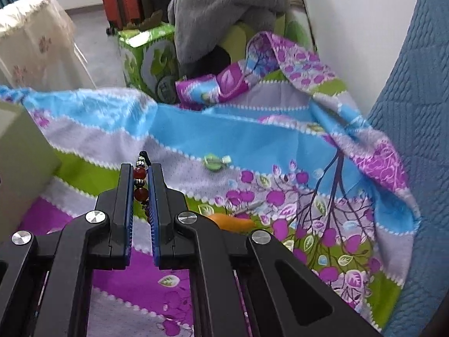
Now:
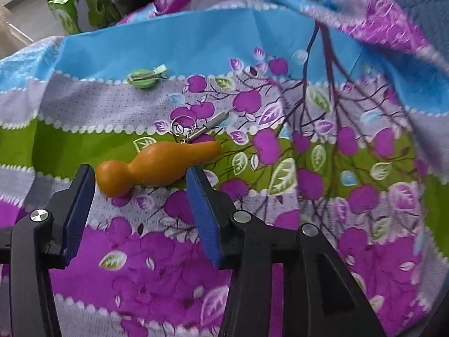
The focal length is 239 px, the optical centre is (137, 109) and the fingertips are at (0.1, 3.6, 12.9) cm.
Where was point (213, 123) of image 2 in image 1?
[252, 207]
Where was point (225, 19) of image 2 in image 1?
[279, 134]
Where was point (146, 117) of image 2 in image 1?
[210, 191]
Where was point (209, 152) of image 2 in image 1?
[246, 225]
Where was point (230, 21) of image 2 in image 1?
[281, 136]
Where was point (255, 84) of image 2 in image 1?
[284, 188]
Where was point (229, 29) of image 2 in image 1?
[279, 142]
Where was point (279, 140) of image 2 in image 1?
[288, 228]
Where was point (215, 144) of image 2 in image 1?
[250, 221]
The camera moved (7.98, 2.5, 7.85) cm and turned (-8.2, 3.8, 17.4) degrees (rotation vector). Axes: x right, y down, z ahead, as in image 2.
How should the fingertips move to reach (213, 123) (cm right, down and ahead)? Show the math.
Match in image 1: (252, 207)
Lens distortion: too large to triangulate
Depth by eye ≈ 17.4 cm
Right of the camera ≈ 5.8 cm
Down from the camera ≈ 1.1 cm
From the fingertips = (right, down, depth) − fingertips = (5.8, 1.1, 17.4) − (0.1, 3.6, 12.9) = (5.7, -2.5, 4.5) cm
Between the fingers? no
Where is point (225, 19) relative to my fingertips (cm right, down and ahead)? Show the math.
Match in image 1: (279, 134)
Lens distortion: too large to triangulate
Depth by eye ≈ 20.6 cm
Right of the camera ≈ 8.4 cm
Down from the camera ≈ -8.6 cm
From the fingertips = (right, down, depth) − fingertips = (8.4, -8.6, 20.6) − (0.1, 3.6, 12.9) = (8.3, -12.2, 7.7) cm
Between the fingers? no
